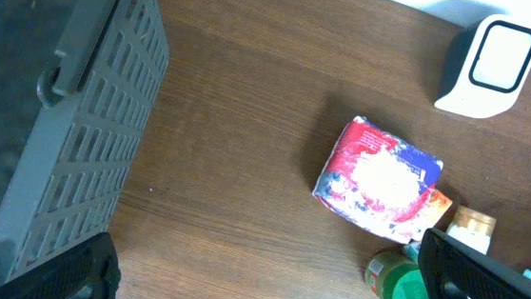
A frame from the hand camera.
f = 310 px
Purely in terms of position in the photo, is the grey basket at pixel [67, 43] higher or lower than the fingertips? higher
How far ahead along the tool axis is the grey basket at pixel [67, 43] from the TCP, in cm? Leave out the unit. 11.3
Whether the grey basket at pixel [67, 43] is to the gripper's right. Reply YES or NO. NO
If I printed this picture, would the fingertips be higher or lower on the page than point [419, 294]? higher
